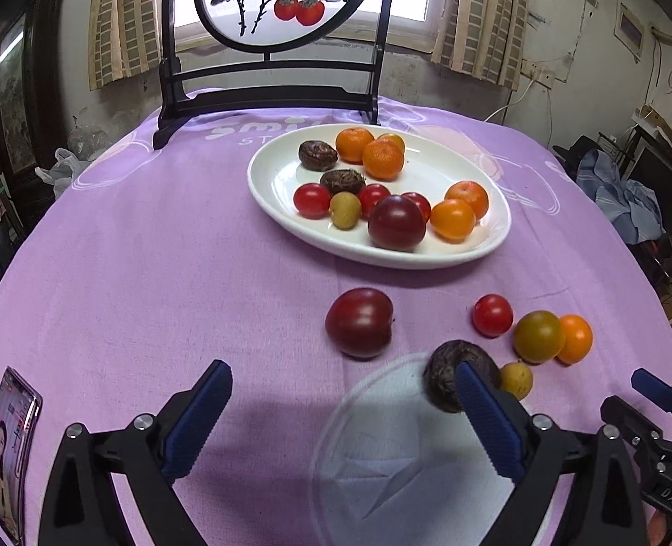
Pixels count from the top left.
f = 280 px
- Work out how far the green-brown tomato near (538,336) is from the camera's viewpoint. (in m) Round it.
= 0.15
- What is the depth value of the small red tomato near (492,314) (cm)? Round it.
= 17
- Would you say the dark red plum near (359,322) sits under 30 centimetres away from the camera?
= Yes
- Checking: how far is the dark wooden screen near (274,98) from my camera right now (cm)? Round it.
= 39
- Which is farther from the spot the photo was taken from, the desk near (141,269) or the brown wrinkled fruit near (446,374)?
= desk
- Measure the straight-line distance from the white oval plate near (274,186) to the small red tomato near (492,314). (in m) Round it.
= 0.22
